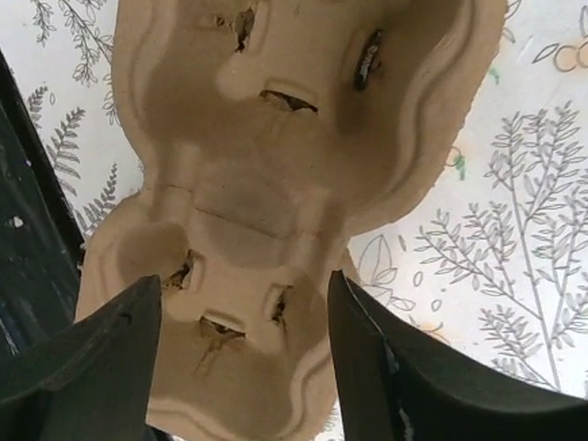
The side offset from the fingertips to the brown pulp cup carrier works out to 0.9 inches to the right.
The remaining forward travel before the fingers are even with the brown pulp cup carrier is 3.4 inches.
